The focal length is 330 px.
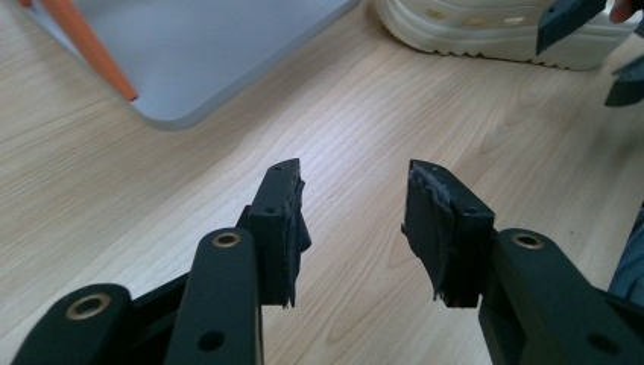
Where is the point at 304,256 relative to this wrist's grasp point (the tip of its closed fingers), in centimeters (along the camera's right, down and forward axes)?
(-2.1, 4.3, 9.1)

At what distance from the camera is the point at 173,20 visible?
0.251 metres

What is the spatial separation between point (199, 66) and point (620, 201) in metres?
0.354

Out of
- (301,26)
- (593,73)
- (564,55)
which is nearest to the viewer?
(301,26)

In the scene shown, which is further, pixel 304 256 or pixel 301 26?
pixel 301 26

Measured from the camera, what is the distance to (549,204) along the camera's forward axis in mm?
257

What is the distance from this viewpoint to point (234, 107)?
238 mm

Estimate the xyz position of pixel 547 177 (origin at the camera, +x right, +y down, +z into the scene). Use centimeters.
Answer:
(18.5, -0.5, 26.9)

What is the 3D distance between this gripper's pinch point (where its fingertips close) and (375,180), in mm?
127

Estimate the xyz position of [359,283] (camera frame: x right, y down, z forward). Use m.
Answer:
(0.023, 0.062, 0.202)

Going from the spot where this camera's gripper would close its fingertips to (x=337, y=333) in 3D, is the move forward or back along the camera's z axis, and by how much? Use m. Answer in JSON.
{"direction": "forward", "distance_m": 0.076}

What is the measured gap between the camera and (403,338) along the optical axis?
0.635ft

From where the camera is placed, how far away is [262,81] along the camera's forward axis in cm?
25.3

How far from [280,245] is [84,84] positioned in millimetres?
224

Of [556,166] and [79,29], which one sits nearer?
[79,29]

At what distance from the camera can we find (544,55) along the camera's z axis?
0.317 meters

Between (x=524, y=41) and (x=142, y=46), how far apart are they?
0.326 meters

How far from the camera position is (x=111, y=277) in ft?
0.580

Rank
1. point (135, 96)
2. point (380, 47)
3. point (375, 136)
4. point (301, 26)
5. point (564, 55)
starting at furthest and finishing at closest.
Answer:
point (564, 55) → point (380, 47) → point (301, 26) → point (375, 136) → point (135, 96)

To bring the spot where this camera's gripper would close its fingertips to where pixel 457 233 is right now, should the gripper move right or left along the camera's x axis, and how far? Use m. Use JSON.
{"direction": "right", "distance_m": 0.021}

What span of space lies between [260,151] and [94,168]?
0.101 metres

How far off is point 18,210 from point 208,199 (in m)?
0.101

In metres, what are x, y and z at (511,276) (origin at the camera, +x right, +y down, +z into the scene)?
(0.037, 0.018, 0.064)

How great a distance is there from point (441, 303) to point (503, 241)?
0.155 meters

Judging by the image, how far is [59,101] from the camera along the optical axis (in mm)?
214

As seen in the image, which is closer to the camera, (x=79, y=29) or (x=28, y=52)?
(x=79, y=29)

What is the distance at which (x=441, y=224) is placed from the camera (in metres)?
0.083
